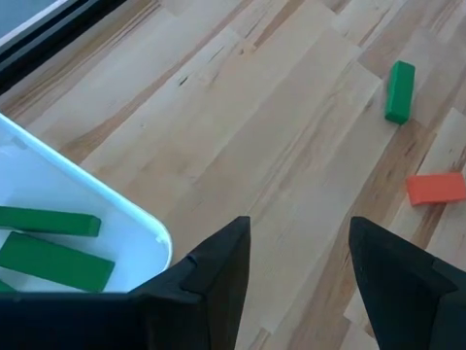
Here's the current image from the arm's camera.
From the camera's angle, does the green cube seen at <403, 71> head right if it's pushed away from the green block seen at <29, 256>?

yes

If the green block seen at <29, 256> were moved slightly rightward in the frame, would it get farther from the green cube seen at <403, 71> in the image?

no

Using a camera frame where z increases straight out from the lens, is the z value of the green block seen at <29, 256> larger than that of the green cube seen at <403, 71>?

no

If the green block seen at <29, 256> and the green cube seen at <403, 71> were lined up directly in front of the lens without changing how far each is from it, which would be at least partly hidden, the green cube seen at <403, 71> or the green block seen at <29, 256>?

the green cube

